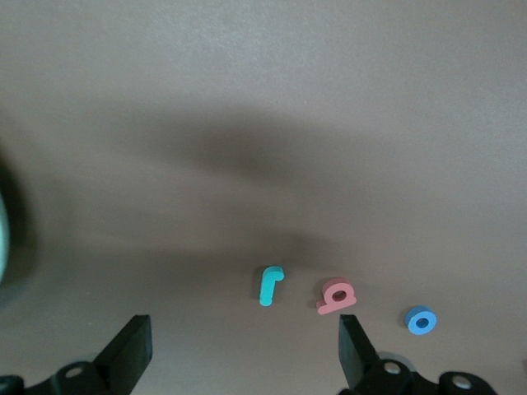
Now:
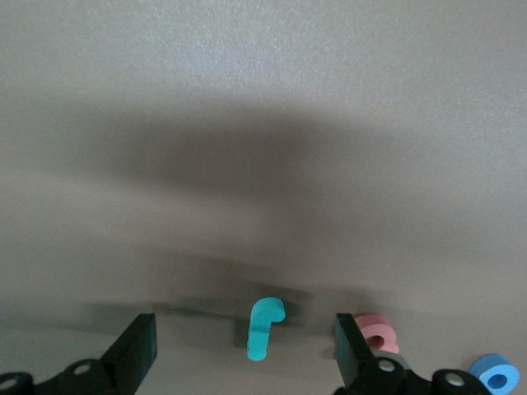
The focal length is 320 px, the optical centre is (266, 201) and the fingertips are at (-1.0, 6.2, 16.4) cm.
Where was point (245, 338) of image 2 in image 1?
[258, 292]
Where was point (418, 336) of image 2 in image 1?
[370, 292]
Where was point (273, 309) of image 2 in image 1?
[276, 273]
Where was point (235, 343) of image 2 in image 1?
[252, 296]
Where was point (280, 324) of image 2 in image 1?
[280, 282]
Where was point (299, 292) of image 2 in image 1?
[292, 260]
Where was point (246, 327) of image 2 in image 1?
[259, 285]
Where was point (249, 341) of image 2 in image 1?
[261, 294]
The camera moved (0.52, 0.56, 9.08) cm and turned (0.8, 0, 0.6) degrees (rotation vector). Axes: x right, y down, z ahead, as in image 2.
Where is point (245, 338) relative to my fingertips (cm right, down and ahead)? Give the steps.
In image 1: (258, 292)
Lens distortion: small
With the camera's turn undone = (258, 292) rotated by (-0.8, 0, -0.6) degrees = (259, 297)
Disparity in y = 297 - 338 = -41 px
Pixels from centre = 297 - 201 = 96 px
Depth = (focal length * move down - pixels from centre * move ahead) / disparity = (320 * 0.56 - 96 * 9.08) / (-41) = (179.2 - 871.68) / (-41) = -692.48 / (-41) = 16.9 cm
Right of the camera = (x - centre x) * depth / focal length = (245 - 266) * 16.9 / 320 = -1.1 cm
Down from the camera = (y - centre y) * depth / focal length = (338 - 201) * 16.9 / 320 = 7.2 cm
From the fingertips = (right, down, depth) - fingertips = (-1.1, 7.2, 16.9) - (-1.0, 6.2, 16.4) = (-0.1, 1.0, 0.5) cm
Between the fingers? maybe
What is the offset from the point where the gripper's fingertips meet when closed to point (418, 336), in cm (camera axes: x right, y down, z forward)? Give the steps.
In image 1: (370, 292)
Lens distortion: small
With the camera's turn undone = (370, 292) rotated by (-0.8, 0, -0.6) degrees = (371, 296)
Disparity in x = 371 - 418 = -47 px
Pixels from centre = 371 - 266 = 105 px
Depth = (focal length * move right - pixels from centre * move ahead) / disparity = (320 * 0.52 - 105 * 9.08) / (-47) = (166.4 - 953.4) / (-47) = -787 / (-47) = 16.7 cm
Right of the camera: about 8.1 cm
Down from the camera: about 7.1 cm
From the fingertips = (right, down, depth) - fingertips = (8.1, 7.1, 16.7) - (-1.0, 6.2, 16.4) = (9.1, 0.9, 0.3) cm
Between the fingers? no
